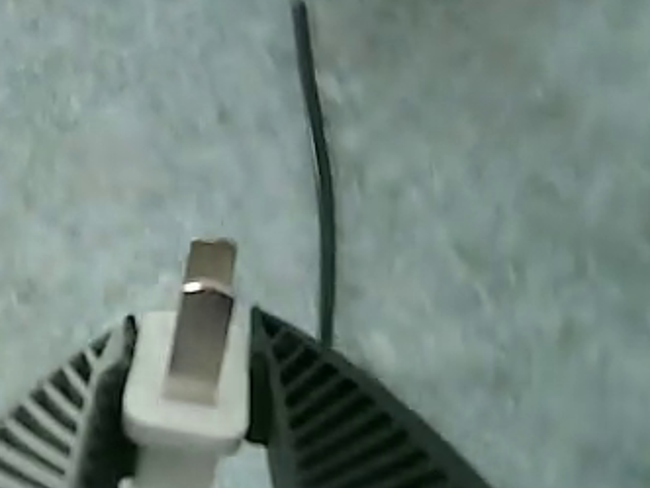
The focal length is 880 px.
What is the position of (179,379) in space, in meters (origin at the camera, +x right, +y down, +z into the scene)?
(-0.018, 0.017, 0.110)

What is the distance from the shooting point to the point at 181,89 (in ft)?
1.06

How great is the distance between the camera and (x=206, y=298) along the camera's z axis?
0.11m

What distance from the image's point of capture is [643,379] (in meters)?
0.29

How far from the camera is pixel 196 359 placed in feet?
0.36

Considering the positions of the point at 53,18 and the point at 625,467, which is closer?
the point at 625,467

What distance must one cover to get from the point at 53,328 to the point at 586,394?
0.19 metres

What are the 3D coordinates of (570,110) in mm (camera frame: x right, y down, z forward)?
(82, -45, 302)

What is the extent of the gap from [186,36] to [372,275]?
0.11 m

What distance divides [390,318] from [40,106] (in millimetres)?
155

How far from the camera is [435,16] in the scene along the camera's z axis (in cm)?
31.1

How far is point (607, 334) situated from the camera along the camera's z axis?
29.7 centimetres

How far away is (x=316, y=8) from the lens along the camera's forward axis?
31.7 centimetres

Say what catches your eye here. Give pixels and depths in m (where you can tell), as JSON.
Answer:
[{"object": "white two-prong plug", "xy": [188, 396], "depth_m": 0.110}, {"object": "black cord", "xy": [322, 173]}]

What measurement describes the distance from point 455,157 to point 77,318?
149mm

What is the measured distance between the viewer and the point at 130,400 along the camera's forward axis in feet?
0.36
